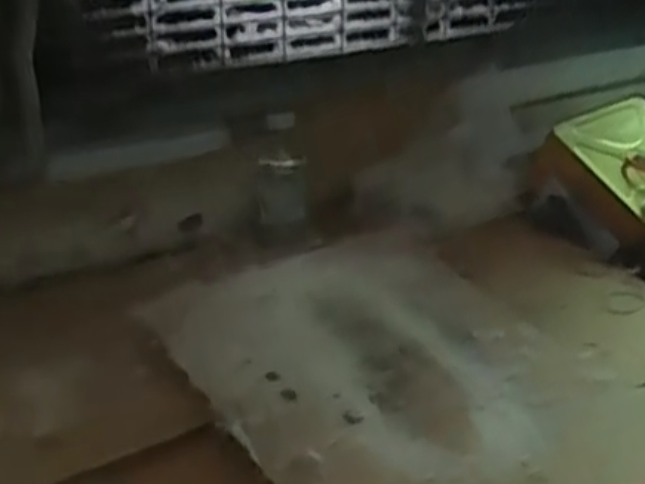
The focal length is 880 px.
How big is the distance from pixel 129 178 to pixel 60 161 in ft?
0.430

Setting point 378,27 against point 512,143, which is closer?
point 378,27

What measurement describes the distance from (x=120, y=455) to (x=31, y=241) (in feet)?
1.078

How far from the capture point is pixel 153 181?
1.029 m

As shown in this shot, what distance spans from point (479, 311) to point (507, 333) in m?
0.043

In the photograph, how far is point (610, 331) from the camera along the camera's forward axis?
96.5cm

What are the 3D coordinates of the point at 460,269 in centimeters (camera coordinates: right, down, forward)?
(16.3, 3.2, 103.7)

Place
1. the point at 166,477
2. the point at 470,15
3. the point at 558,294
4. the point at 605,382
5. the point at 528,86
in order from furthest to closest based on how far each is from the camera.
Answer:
the point at 528,86, the point at 470,15, the point at 558,294, the point at 605,382, the point at 166,477

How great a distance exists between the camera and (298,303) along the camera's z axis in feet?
3.121

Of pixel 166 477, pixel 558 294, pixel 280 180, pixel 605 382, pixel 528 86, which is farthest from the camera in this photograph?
pixel 528 86

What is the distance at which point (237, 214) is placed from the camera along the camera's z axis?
1.124 meters

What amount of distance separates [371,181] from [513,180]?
19.5 cm

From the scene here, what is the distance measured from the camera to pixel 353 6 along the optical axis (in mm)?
1151

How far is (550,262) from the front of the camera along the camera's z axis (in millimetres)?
1093

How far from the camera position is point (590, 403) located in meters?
0.857

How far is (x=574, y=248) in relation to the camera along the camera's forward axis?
1.148 metres

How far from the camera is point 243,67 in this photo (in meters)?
1.120

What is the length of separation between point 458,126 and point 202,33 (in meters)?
0.418

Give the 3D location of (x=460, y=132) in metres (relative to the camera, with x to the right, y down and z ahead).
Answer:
(0.205, -0.162, 1.305)

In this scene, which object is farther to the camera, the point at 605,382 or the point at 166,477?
the point at 605,382

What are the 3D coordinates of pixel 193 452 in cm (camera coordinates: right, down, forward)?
(-11.3, 18.4, 78.5)

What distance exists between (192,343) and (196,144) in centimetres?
40.2
